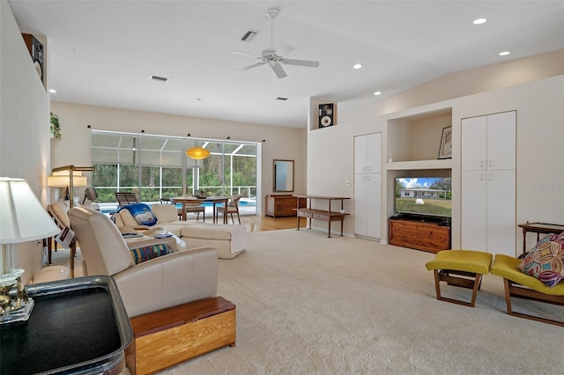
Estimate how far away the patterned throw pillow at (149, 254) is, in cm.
256.1
